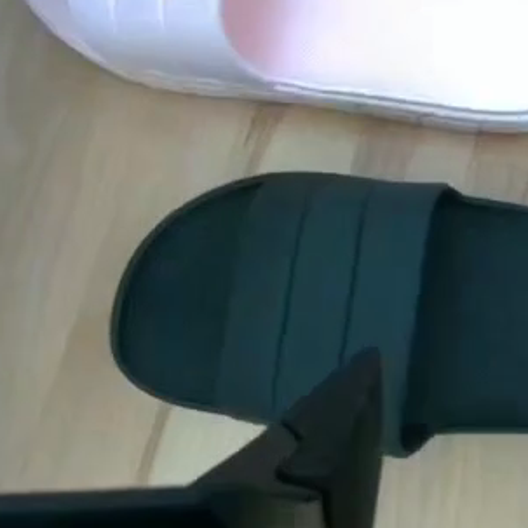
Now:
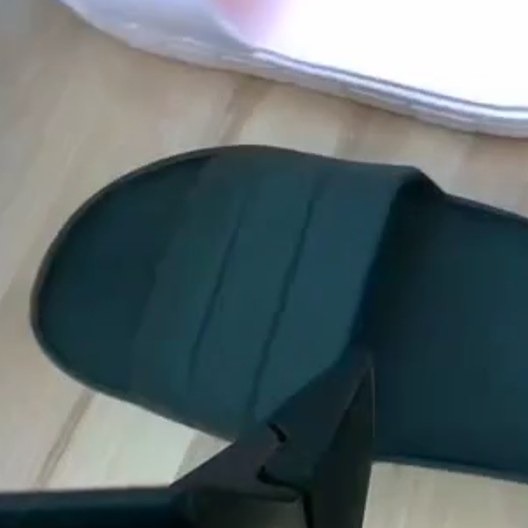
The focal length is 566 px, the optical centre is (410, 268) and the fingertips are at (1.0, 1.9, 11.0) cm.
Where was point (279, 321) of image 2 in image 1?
[348, 332]
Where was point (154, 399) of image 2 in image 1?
[242, 411]
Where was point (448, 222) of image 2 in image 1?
[470, 221]
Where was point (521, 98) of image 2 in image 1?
[524, 101]
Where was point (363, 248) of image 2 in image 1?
[410, 261]
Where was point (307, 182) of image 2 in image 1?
[353, 205]
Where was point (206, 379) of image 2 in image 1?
[290, 389]
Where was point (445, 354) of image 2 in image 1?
[483, 338]
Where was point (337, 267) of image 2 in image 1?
[391, 280]
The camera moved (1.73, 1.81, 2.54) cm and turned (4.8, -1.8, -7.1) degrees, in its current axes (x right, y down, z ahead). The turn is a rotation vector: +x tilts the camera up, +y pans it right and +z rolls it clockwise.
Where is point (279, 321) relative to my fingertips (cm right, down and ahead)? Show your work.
In image 1: (348, 332)
Lens distortion: small
With the camera's turn undone = (348, 332) rotated by (-4.8, 1.8, 7.1) degrees = (355, 373)
Shift in x = 355 - 279 = 76 px
Pixels from centre = 355 - 410 = -55 px
Depth = (focal length * move right - pixels from centre * move ahead) / shift = (566 * 1.73 - (-55) * 2.54) / 76 = (979.18 - (-139.7)) / 76 = 1118.88 / 76 = 14.7 cm
Right of the camera = (x - centre x) * depth / focal length = (279 - 410) * 14.7 / 566 = -3.4 cm
Down from the camera = (y - centre y) * depth / focal length = (321 - 268) * 14.7 / 566 = 1.4 cm
Offset = (right, down, depth) - fingertips = (-3.4, 1.4, 14.7) - (1.0, 1.9, 11.0) = (-4.4, -0.5, 3.7) cm
Between the fingers? no
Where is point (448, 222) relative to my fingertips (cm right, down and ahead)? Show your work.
In image 1: (470, 221)
Lens distortion: small
With the camera's turn undone = (470, 221) rotated by (-4.8, 1.8, 7.1) degrees = (490, 277)
Shift in y = 277 - 222 = 55 px
Pixels from centre = 277 - 268 = 9 px
Depth = (focal length * move down - pixels from centre * move ahead) / shift = (566 * 1.81 - 9 * 2.54) / 55 = (1024.46 - 22.86) / 55 = 1001.6 / 55 = 18.2 cm
Right of the camera = (x - centre x) * depth / focal length = (448 - 410) * 18.2 / 566 = 1.2 cm
Down from the camera = (y - centre y) * depth / focal length = (222 - 268) * 18.2 / 566 = -1.5 cm
Offset = (right, down, depth) - fingertips = (1.2, -1.5, 18.2) - (1.0, 1.9, 11.0) = (0.2, -3.4, 7.2) cm
Between the fingers? no
